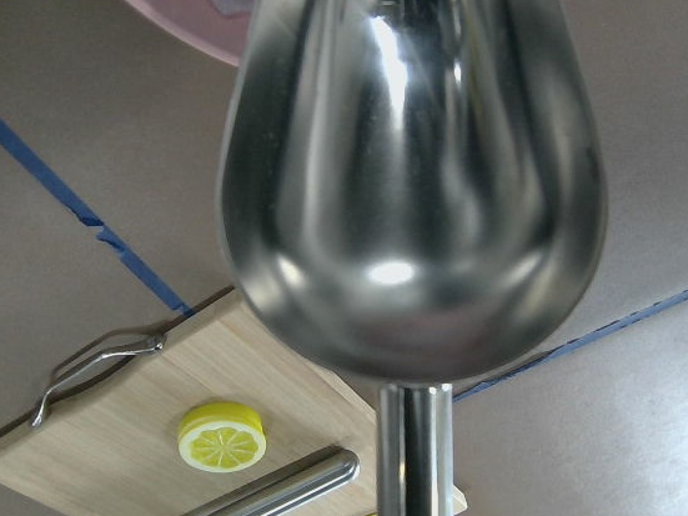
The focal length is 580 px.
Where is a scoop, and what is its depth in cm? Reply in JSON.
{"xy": [413, 203], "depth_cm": 9.6}
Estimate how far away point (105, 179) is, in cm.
30.7
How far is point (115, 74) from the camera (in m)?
0.276
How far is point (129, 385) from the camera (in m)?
0.376
